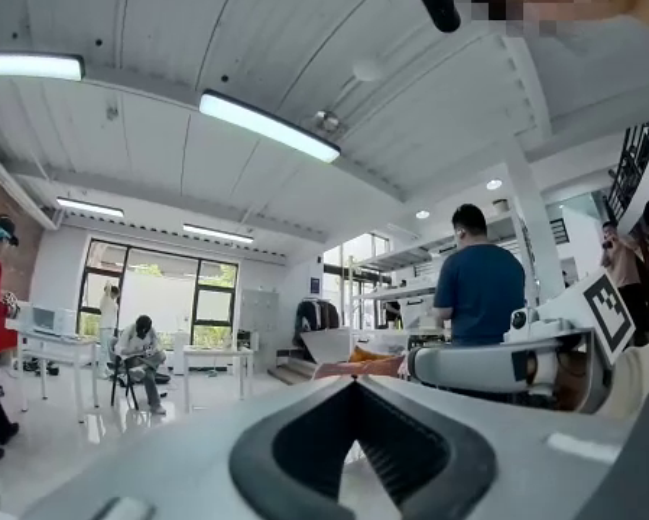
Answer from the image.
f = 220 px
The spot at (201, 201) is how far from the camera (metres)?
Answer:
3.20
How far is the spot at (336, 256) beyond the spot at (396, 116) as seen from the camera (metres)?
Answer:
5.52
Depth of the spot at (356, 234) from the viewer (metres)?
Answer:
3.88
